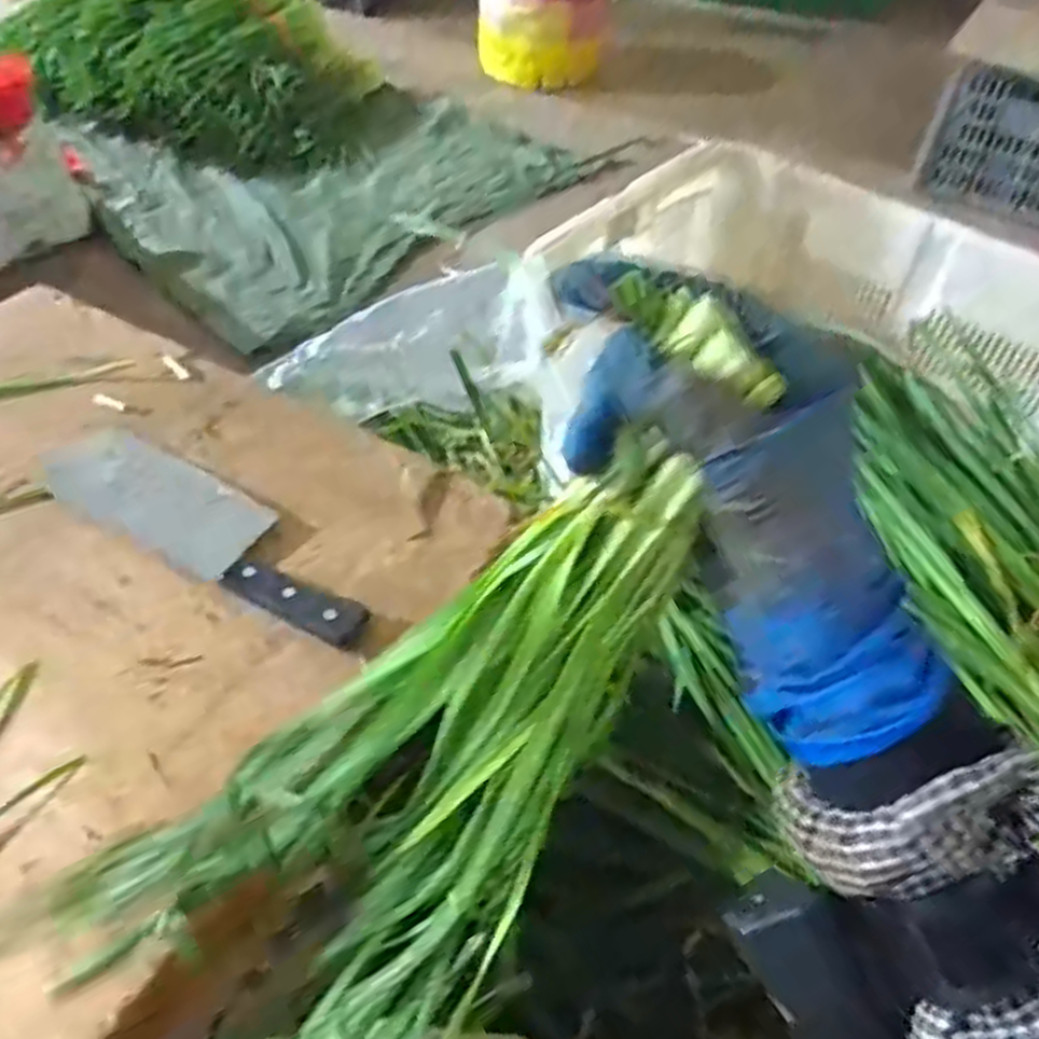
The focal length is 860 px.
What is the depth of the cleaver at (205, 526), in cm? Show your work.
Edges: (52, 451), (366, 631)
True span: about 24.5 cm
Span in the image = sqrt((366 - 52)^2 + (631 - 451)^2) = 362 px
Distance from the camera = focal length * true span / span in the image = 860 * 24.5 / 362 = 58.2 cm
